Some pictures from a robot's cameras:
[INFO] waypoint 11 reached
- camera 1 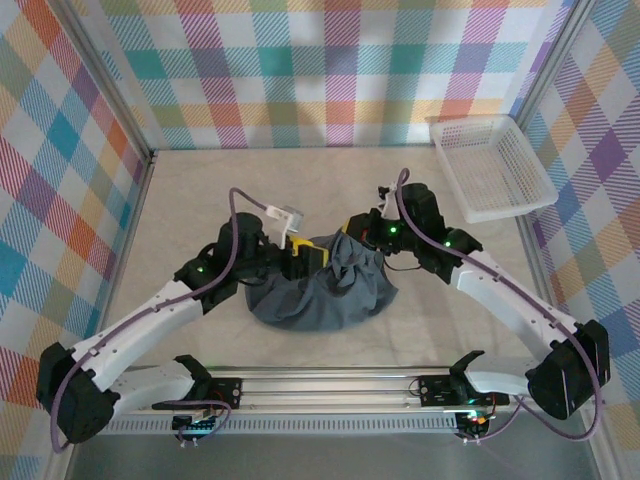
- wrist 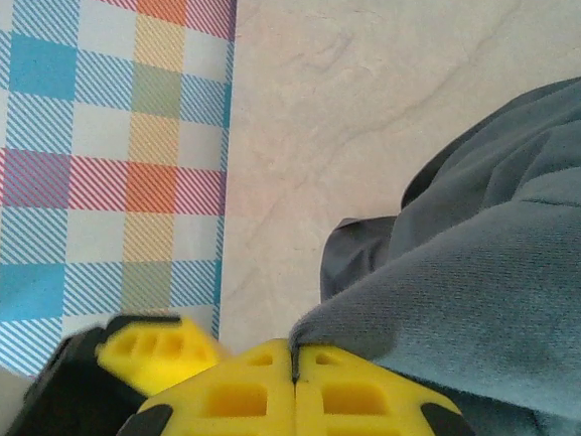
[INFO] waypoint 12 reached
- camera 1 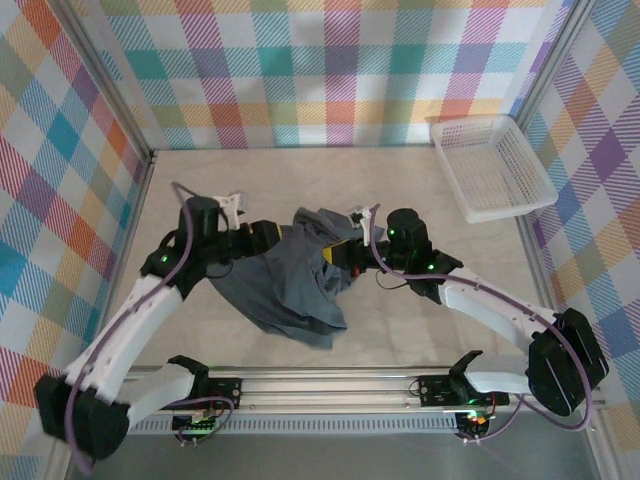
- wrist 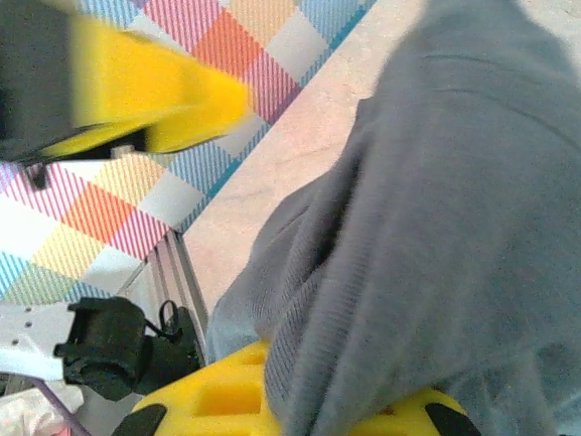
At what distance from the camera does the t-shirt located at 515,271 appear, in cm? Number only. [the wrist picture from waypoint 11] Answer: 10.0
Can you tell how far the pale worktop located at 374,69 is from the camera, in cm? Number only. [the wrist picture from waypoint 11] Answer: 41.3
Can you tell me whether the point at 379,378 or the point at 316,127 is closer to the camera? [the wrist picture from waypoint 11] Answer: point at 379,378
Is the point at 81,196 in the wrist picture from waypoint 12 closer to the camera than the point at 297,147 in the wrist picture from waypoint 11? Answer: nope
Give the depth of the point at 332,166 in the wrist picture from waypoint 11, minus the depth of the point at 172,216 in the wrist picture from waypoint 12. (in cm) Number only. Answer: -25.0
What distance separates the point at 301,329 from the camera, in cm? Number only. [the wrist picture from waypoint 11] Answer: 9.2
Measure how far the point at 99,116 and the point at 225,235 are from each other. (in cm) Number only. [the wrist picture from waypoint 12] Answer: 46.1
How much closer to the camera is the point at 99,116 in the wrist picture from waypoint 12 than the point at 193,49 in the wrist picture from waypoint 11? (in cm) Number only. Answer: 60.8
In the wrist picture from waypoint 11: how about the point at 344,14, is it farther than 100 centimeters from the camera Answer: nope
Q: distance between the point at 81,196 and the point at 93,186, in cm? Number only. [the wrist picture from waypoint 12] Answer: 2.5
